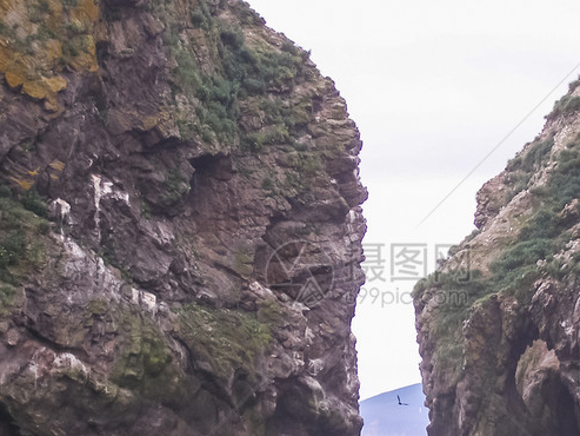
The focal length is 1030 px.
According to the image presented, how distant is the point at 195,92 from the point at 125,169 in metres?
7.68

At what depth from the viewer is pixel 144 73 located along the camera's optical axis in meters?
56.6

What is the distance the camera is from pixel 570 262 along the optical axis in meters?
65.7

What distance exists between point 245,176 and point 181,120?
6.19 meters

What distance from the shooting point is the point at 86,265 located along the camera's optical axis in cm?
4780

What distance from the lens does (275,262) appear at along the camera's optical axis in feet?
203

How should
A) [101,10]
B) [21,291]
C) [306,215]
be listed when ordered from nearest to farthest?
[21,291] → [101,10] → [306,215]

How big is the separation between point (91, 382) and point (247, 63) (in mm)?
29831

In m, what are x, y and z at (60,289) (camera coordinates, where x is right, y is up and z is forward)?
(-9.96, -3.12, 45.86)

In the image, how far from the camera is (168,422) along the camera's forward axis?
49.4m

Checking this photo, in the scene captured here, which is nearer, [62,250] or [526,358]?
[62,250]

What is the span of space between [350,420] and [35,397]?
24.6 meters

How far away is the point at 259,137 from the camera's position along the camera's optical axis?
64.7 meters

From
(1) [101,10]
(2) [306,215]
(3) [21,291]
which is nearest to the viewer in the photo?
(3) [21,291]

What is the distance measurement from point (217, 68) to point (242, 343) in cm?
1878

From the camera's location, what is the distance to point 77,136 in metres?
50.9

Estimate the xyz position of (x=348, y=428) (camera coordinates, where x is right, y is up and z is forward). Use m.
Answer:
(3.54, -12.71, 62.02)

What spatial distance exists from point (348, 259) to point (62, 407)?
25.6m

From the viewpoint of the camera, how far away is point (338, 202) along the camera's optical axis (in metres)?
65.0

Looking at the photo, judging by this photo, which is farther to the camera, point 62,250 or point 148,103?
point 148,103

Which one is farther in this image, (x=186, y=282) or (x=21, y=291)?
(x=186, y=282)

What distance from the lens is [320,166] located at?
217 feet

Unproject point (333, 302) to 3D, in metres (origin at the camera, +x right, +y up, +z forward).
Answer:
(2.69, -5.21, 63.98)
